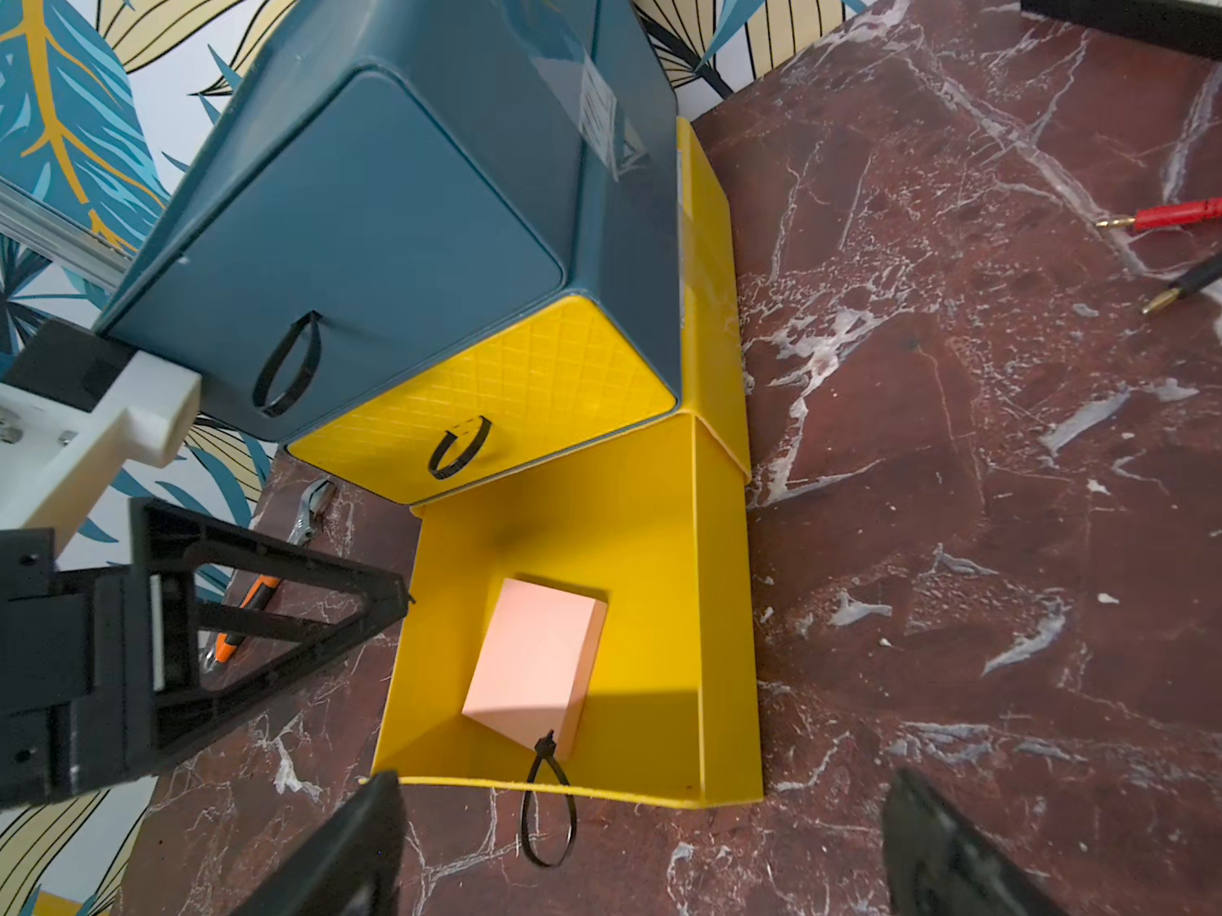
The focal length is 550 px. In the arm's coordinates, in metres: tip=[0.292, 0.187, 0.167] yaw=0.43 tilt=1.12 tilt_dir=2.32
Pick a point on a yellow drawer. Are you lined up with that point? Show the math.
Yellow drawer: pixel (557, 379)
Where the gripper would land if lowered vertically: (869, 832)
Offset right in the picture ≈ -0.055 m
Offset up in the picture ≈ 0.136 m
Picture right, in the arm's axes = (cos(yaw), sin(yaw)) = (cos(0.43), sin(0.43)) = (0.909, 0.417)
Picture up, in the arm's axes = (-sin(yaw), cos(yaw)) = (-0.417, 0.909)
Move = offset right * picture right + offset up * picture up = -0.055 * (0.909, 0.417) + 0.136 * (-0.417, 0.909) = (-0.107, 0.101) m
Target = tip + move = (0.292, 0.187) + (-0.107, 0.101) = (0.185, 0.288) m
Length of the move = sqrt((-0.107)^2 + 0.101^2) = 0.147 m
Lined up (within 0.02 m)? 0.147 >= 0.02, so no
